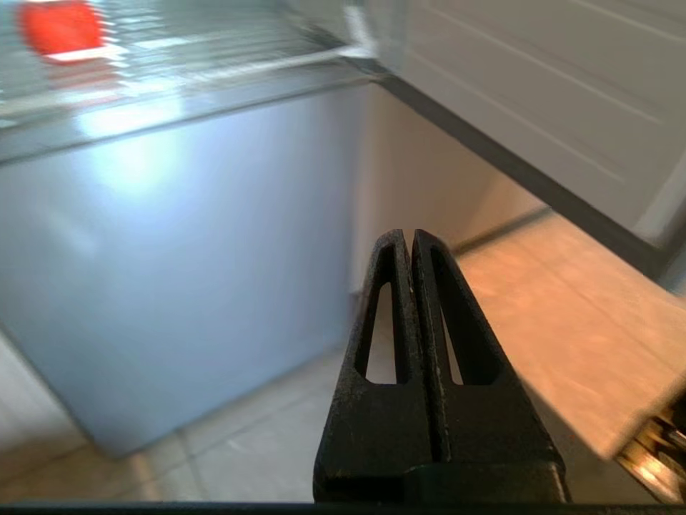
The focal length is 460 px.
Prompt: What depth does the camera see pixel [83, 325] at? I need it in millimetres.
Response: It's 755 mm away.

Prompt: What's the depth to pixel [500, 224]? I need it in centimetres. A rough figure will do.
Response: Roughly 146 cm from the viewpoint.

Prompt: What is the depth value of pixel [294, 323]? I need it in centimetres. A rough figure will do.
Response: Roughly 106 cm.

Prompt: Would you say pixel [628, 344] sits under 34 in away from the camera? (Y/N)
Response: N

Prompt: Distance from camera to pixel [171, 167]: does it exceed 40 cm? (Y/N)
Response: Y

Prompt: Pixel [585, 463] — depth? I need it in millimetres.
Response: Roughly 1040 mm from the viewpoint.

